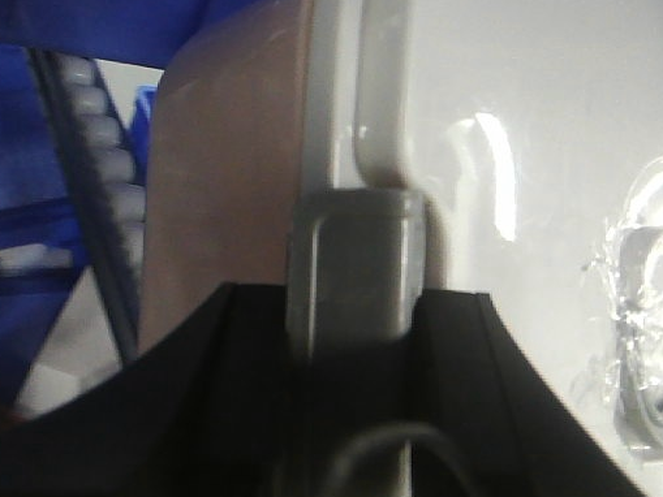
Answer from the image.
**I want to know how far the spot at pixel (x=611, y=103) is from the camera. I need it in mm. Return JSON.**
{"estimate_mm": 142}

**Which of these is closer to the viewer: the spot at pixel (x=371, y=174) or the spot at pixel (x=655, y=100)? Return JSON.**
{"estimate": "spot at pixel (x=371, y=174)"}

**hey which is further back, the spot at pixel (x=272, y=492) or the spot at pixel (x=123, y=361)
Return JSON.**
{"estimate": "spot at pixel (x=123, y=361)"}

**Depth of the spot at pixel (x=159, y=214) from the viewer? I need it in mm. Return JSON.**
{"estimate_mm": 174}

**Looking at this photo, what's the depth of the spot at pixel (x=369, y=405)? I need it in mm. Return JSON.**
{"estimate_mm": 102}

